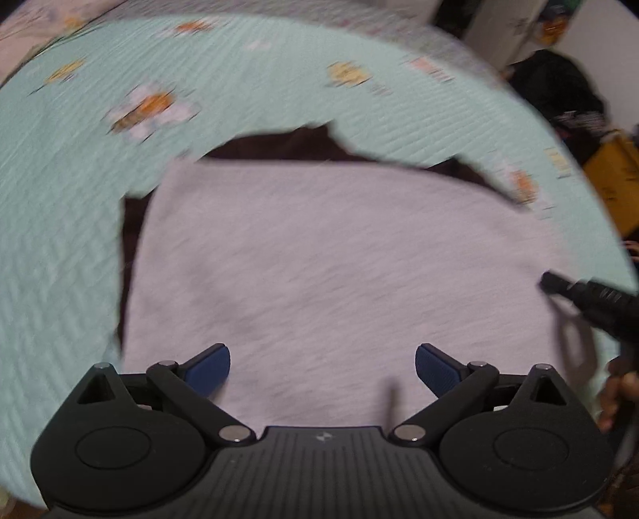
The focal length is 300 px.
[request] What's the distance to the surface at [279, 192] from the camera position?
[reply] 22.3 cm
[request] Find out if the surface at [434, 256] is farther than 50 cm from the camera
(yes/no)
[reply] No
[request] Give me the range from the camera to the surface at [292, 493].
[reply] 4.1 cm
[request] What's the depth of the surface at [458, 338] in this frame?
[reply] 19.4 cm
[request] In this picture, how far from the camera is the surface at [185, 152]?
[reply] 25.0 cm
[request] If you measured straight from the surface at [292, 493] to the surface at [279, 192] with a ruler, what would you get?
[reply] 21.1 cm
